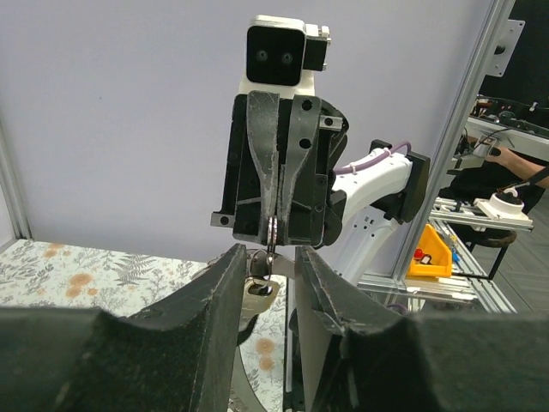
[INFO] the surface at (267, 96) → the surface at (250, 365) length (cm): 54.7
[INFO] the surface at (250, 365) or the surface at (131, 371) farther away: surface at (250, 365)
[INFO] lens-to-surface at (472, 97) distance (cm): 69.2
[INFO] the surface at (262, 243) distance from viewpoint (cm): 15.1
[INFO] excess range of the surface at (267, 96) relative to the surface at (291, 179) (cm): 4.6
[INFO] camera-to-surface at (319, 198) distance (cm): 23.0
[INFO] real distance the surface at (262, 243) to the surface at (291, 179) (cm): 4.3
